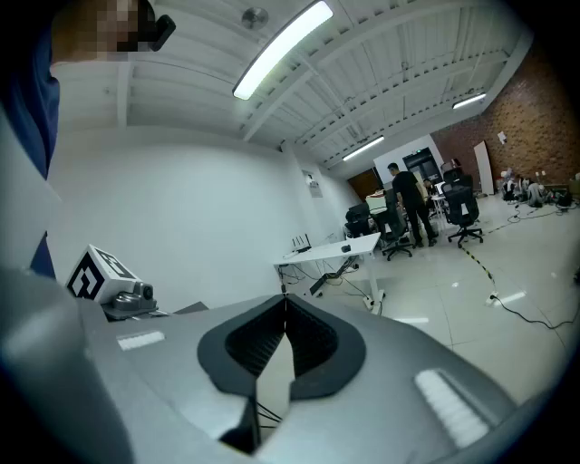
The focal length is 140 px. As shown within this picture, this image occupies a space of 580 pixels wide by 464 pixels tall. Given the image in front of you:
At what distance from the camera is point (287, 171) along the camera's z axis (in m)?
2.527

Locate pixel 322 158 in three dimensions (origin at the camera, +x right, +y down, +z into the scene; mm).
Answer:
(1034, -2086, 3788)

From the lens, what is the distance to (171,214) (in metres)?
1.051

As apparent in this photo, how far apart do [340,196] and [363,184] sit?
2473 mm

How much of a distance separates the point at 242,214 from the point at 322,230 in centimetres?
139.8

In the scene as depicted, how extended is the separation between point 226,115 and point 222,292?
2232 mm

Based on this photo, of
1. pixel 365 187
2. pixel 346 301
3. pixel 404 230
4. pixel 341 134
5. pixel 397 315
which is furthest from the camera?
pixel 365 187

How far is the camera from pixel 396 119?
7.802 ft

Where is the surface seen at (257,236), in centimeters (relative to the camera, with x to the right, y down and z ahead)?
(-36.7, 10.1, 167.1)

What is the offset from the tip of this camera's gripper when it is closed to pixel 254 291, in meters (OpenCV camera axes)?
(-0.363, 0.652, 1.318)

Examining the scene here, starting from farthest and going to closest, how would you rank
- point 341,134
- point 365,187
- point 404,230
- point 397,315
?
point 365,187 → point 341,134 → point 404,230 → point 397,315

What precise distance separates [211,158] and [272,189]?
3.188ft

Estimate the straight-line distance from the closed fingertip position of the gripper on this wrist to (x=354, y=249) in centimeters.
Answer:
112.8

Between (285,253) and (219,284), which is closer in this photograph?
(219,284)

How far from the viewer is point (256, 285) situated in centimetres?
146.6

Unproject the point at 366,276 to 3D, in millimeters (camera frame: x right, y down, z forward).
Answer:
(1238, 768, 1917)

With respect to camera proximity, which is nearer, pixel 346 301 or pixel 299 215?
pixel 346 301

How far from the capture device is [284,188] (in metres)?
2.305

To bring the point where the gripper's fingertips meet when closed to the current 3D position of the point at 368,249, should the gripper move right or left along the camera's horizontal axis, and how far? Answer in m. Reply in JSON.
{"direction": "right", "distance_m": 0.605}

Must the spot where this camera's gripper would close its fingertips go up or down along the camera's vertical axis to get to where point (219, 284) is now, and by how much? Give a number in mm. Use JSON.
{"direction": "down", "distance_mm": 491}

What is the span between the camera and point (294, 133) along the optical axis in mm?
2409

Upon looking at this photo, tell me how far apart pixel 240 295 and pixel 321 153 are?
12.551ft

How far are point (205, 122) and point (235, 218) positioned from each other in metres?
1.457

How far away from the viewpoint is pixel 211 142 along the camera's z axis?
4.995 feet

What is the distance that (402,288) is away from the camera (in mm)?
1240

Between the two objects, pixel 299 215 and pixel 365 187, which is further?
pixel 365 187

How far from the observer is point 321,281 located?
221.8 cm
